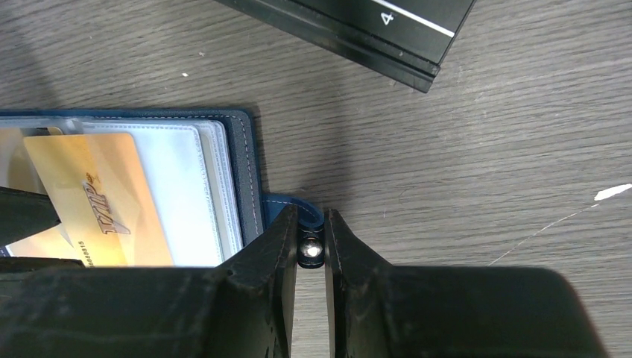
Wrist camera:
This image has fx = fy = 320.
Along the camera's viewing axis, the holder @ (358, 30) is 8.3 cm out.
The arm's lateral step to align the jaws with the holder @ (358, 30) is 1.4 cm to the right.
